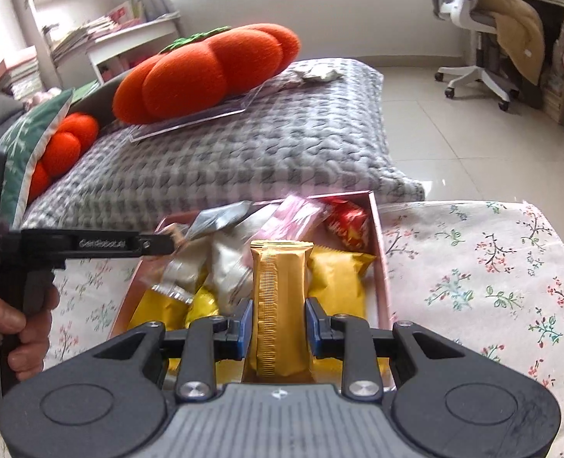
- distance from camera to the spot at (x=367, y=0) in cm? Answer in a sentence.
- It's about 142.1 cm away.
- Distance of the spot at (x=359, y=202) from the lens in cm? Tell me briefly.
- Approximately 28.8 cm.
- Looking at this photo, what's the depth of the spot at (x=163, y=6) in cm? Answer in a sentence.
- The camera is 146.0 cm from the spot at (x=163, y=6).
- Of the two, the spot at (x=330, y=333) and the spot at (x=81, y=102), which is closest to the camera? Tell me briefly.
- The spot at (x=330, y=333), it seems.
